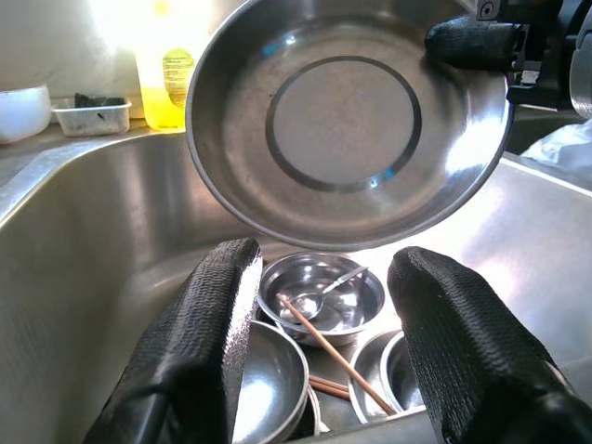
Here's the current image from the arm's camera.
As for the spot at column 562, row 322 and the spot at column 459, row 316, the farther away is the spot at column 562, row 322.
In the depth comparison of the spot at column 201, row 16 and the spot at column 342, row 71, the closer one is the spot at column 342, row 71.
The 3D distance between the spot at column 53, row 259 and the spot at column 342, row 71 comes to 26.8 centimetres.
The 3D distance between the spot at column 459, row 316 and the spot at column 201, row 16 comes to 54.7 centimetres.
